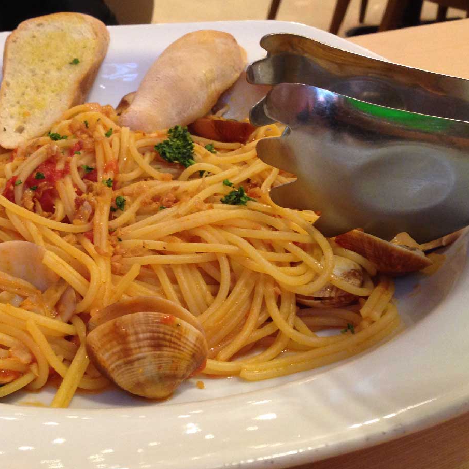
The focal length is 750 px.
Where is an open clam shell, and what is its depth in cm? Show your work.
Pixel: (146, 346)
Edges: (87, 337), (207, 354)
Size in the image = √((207 − 87)² + (354 − 337)²) = 121 px
True size ≈ 3.8 cm
Distance = focal length × true size / size in the image = 750 × 3.8 / 121 = 23.6 cm
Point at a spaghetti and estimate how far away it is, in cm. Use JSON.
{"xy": [112, 257], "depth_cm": 28.0}
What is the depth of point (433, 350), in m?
0.216
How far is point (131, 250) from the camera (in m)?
0.283
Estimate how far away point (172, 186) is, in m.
0.301
